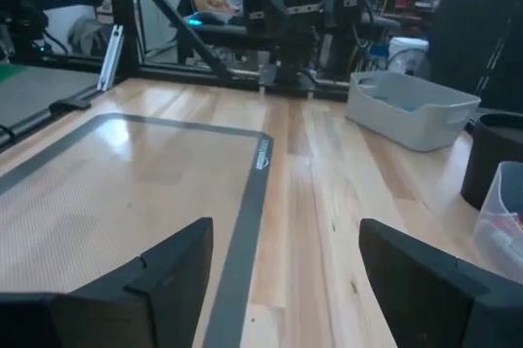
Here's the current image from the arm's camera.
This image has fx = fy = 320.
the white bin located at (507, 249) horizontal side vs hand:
right
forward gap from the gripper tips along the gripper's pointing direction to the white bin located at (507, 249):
14.6 centimetres
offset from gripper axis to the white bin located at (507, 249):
right: 21.7 centimetres; down: 10.7 centimetres
